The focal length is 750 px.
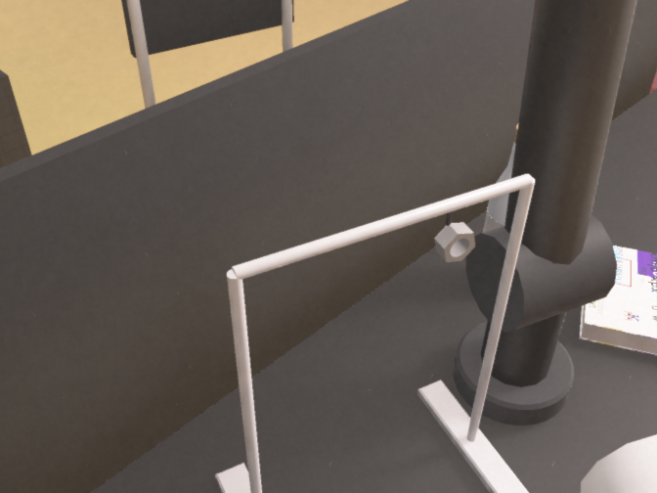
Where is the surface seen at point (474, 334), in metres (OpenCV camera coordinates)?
(0.167, 0.100, 0.850)

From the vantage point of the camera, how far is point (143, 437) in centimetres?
102.3

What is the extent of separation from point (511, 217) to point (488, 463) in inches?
9.94

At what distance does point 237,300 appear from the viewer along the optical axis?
48.6 centimetres

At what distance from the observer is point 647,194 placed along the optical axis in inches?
43.93

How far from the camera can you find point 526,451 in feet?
2.534

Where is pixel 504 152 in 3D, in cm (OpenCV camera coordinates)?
(33.3, -17.8, 140.3)

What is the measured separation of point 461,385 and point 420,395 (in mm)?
46

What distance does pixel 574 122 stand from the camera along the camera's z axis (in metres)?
0.597

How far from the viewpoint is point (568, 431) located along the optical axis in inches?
31.13

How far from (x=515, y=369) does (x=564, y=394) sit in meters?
0.064

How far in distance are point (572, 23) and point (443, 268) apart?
47.5cm

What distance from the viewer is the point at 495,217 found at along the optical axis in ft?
2.877

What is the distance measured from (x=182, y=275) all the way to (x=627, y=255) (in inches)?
22.50

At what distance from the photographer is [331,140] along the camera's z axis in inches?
39.60

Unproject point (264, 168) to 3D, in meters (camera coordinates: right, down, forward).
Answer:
(-0.080, -0.097, 0.936)

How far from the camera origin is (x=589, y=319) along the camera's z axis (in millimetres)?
879

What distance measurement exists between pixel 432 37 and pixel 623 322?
1.549 feet
